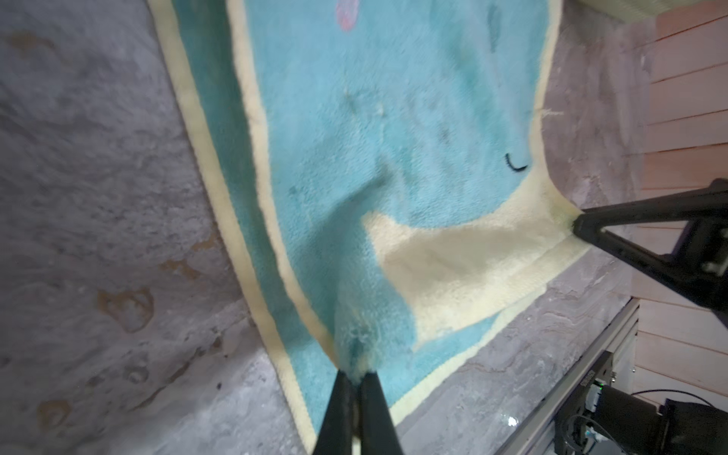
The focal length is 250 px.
> How far is pixel (656, 63) located from pixel (68, 279) (m)? Format: JSON
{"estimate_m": 0.821}
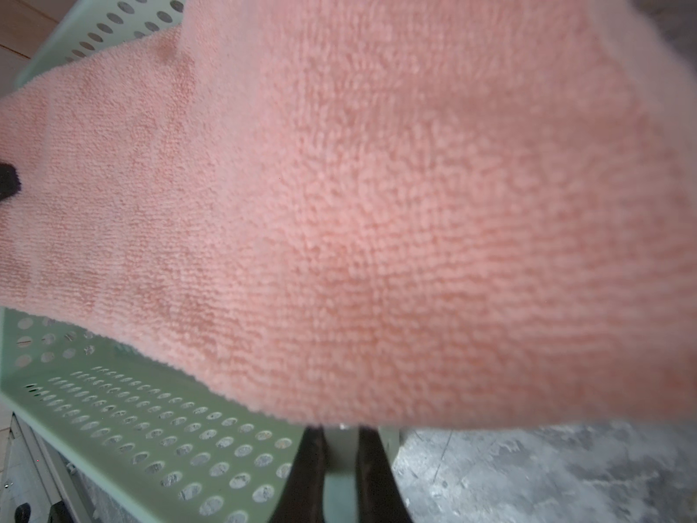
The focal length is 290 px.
> How far is pixel (622, 98) located from pixel (624, 449) (m)? Format: JSON
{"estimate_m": 0.120}
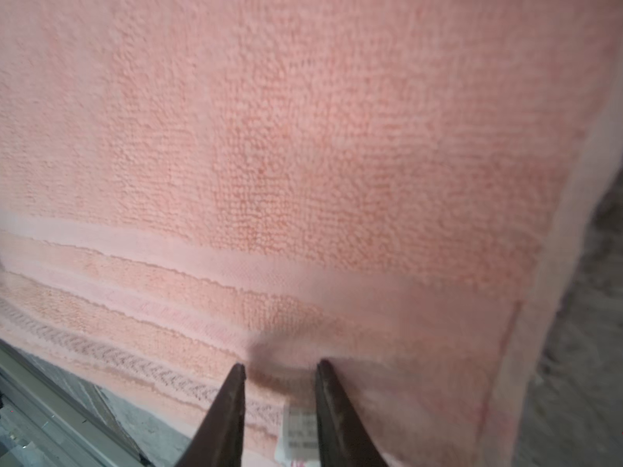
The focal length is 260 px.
> How far is pixel (557, 13) located from pixel (316, 304) (m)? Format: JSON
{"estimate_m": 0.082}
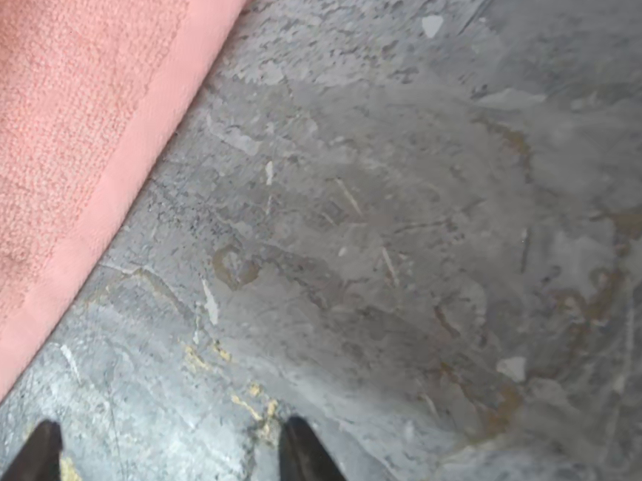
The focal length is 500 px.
> How far is pixel (103, 255) located from pixel (486, 413) (m)? Format: JSON
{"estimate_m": 0.117}
